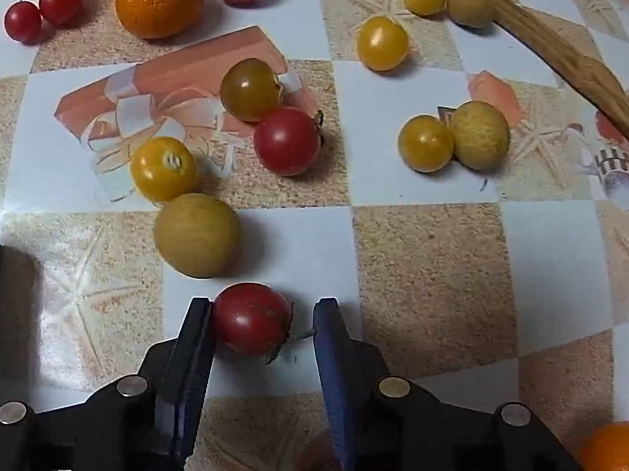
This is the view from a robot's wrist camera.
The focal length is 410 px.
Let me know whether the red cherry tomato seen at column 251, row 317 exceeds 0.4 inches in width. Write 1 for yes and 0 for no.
1

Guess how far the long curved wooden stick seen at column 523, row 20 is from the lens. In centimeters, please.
17.3

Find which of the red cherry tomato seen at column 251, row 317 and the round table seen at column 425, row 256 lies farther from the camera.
round table

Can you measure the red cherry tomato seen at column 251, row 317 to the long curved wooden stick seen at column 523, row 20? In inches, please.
8.2

